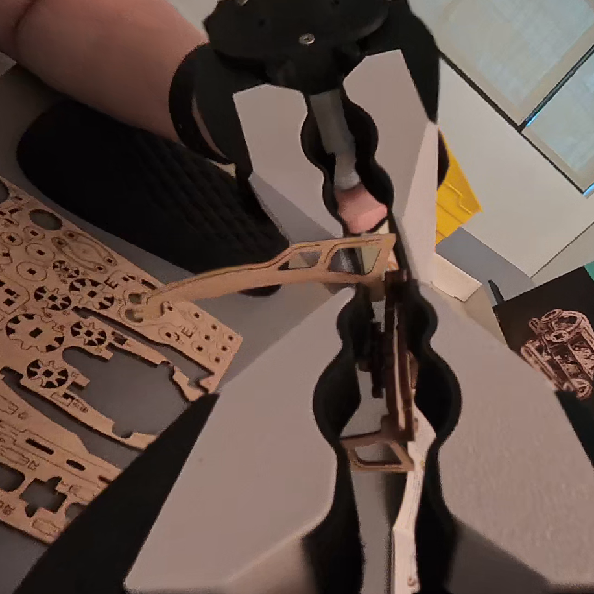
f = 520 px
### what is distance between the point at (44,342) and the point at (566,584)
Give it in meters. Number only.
0.263

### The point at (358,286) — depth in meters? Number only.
0.129

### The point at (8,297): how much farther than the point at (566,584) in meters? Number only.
0.225

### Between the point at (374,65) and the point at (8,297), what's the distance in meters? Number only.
0.203

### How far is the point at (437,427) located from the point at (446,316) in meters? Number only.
0.028

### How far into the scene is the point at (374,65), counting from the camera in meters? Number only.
0.199

